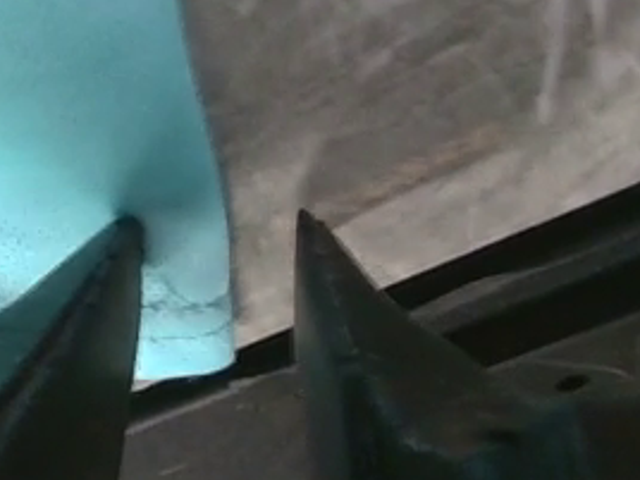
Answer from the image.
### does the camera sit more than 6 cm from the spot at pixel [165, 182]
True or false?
True

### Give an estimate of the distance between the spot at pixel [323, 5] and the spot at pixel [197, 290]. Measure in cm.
5.9 cm

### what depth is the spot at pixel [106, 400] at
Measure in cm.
11.3 cm

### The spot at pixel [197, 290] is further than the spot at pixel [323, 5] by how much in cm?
3.8 cm

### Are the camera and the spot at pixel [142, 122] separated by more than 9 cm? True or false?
True

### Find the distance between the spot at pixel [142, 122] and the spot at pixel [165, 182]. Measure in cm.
1.3 cm

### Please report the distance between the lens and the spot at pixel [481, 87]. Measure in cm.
13.7 cm

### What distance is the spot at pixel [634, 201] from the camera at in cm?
16.4 cm

